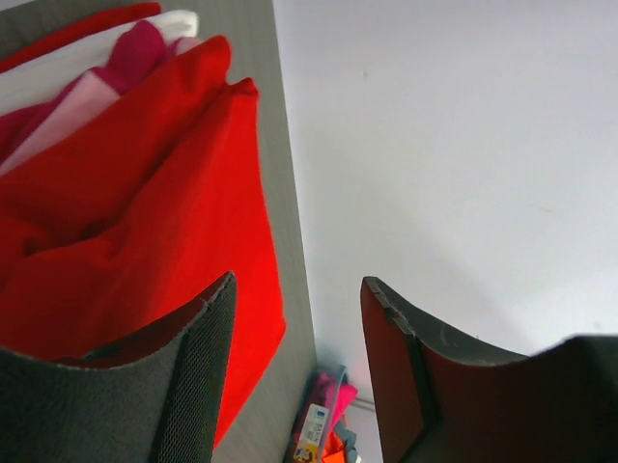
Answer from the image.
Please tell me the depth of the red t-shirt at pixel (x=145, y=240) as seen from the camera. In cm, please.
around 14.0 centimetres

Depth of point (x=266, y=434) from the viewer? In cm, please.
around 70.8 centimetres

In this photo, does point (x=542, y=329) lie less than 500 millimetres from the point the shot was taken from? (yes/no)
no

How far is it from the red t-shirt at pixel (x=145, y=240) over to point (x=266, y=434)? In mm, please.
around 682 millimetres

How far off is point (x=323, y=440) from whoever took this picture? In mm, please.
around 859 millimetres

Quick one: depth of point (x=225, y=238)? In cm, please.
around 22.7 centimetres

